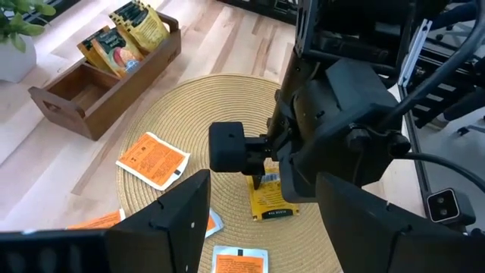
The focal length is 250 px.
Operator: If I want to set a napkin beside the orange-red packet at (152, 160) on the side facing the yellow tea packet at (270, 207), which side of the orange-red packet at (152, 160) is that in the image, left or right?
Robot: Right
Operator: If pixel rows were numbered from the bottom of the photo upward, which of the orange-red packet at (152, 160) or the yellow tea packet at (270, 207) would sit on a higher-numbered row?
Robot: The orange-red packet
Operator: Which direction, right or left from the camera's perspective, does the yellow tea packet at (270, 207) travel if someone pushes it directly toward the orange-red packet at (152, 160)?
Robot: Left
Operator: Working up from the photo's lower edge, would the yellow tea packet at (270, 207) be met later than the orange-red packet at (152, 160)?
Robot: No
